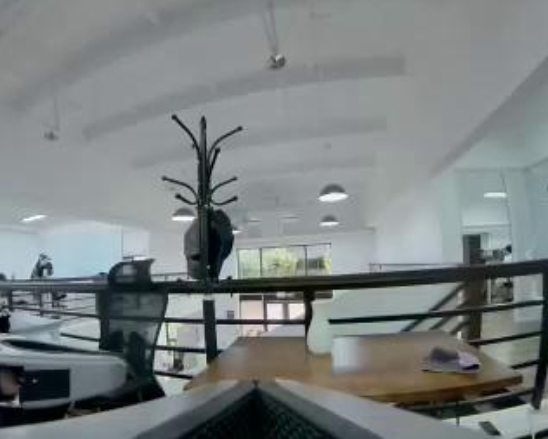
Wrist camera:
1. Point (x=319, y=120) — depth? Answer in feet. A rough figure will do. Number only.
16
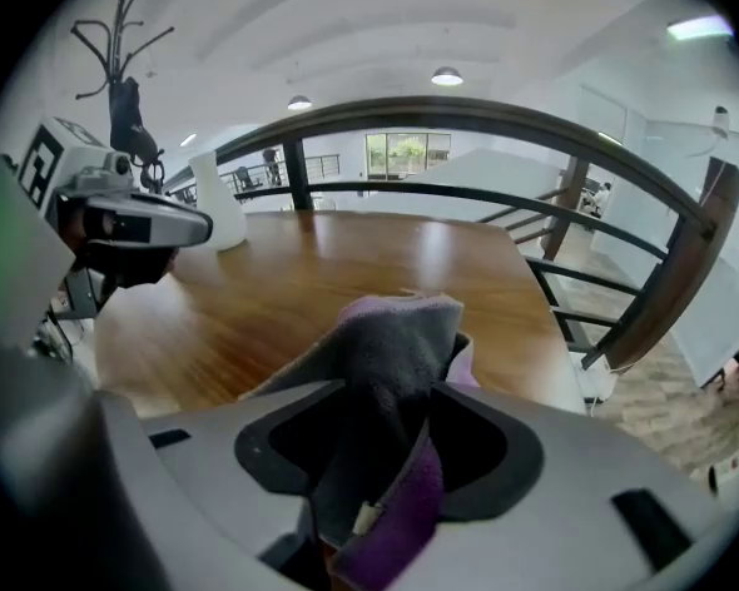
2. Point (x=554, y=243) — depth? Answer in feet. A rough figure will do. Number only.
5
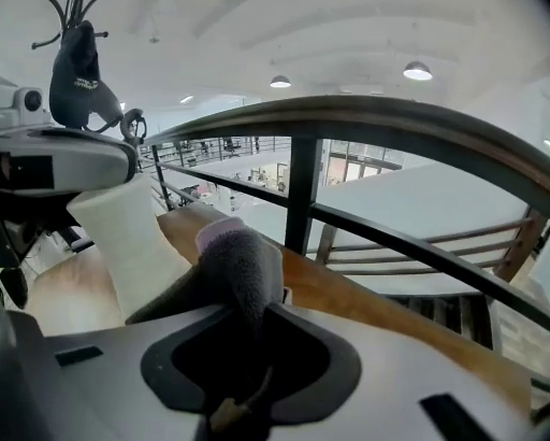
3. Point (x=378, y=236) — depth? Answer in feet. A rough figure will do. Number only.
1
